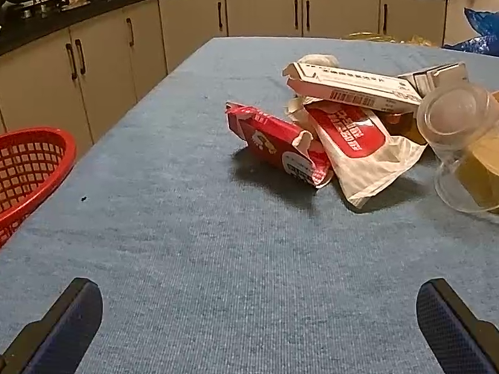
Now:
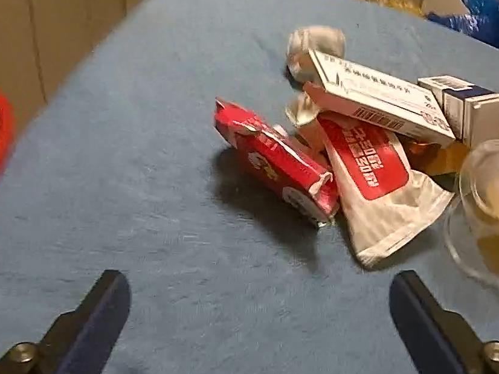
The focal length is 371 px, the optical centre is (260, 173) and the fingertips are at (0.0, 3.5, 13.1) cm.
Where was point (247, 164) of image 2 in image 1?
[255, 147]
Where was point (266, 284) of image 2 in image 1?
[270, 224]
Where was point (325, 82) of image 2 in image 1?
[303, 76]
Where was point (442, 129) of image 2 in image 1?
[412, 100]
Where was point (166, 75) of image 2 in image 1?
[196, 109]
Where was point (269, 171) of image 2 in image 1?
[269, 146]
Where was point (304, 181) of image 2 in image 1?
[289, 139]
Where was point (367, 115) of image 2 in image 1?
[341, 96]
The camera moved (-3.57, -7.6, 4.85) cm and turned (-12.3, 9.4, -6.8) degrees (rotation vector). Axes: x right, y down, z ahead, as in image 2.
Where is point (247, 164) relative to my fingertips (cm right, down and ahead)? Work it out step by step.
In image 1: (255, 147)
Lens distortion: small
Corrected for the turn = (255, 147) rotated by (12.3, -9.4, 6.8) degrees = (200, 59)
Parallax in y = 59 - 164 = -105 px
Pixels from centre = 59 - 173 = -114 px
Depth = (focal length × move down - pixels from centre × move ahead) / parallax = (371 × (-7.6) - (-114) × 4.85) / (-105) = (-2819.6 - (-552.9)) / (-105) = -2266.7 / (-105) = 21.6 cm
Right of the camera = (x - centre x) × depth / focal length = (247 - 260) × 21.6 / 371 = -0.8 cm
Down from the camera = (y - centre y) × depth / focal length = (164 - 173) × 21.6 / 371 = -0.5 cm
Offset = (right, down, depth) - fingertips = (-0.8, -0.5, 21.6) - (0.0, 3.5, 13.1) = (-0.8, -4.0, 8.5) cm
Between the fingers? no
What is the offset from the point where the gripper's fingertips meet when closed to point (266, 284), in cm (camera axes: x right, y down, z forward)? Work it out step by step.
In image 1: (270, 224)
Lens distortion: small
Corrected for the turn = (270, 224) rotated by (12.3, -9.4, 6.8) degrees = (207, 141)
Parallax in y = 141 - 284 = -143 px
Pixels from centre = 141 - 173 = -32 px
Depth = (focal length × move down - pixels from centre × move ahead) / parallax = (371 × (-7.6) - (-32) × 4.85) / (-143) = (-2819.6 - (-155.2)) / (-143) = -2664.4 / (-143) = 18.6 cm
Right of the camera ≈ 0.3 cm
Down from the camera ≈ 5.8 cm
Offset = (right, down, depth) - fingertips = (0.3, 5.8, 18.6) - (0.0, 3.5, 13.1) = (0.3, 2.3, 5.5) cm
Between the fingers? no
